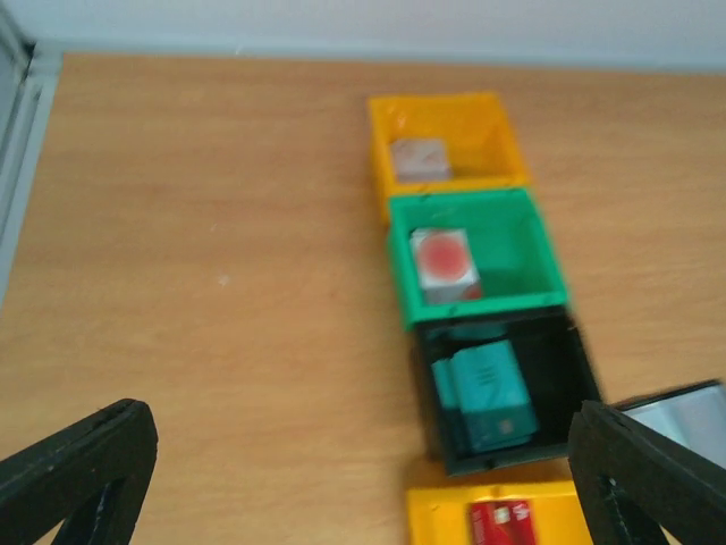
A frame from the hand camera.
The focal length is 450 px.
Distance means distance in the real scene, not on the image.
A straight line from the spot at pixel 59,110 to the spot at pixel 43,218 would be 14 cm long.
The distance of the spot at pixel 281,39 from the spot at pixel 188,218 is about 28 cm.
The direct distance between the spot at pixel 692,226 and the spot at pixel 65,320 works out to 70 cm.
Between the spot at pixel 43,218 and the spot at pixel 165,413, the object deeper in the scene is the spot at pixel 43,218.
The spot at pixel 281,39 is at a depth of 58 cm.
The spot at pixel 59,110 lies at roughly 51 cm from the camera.
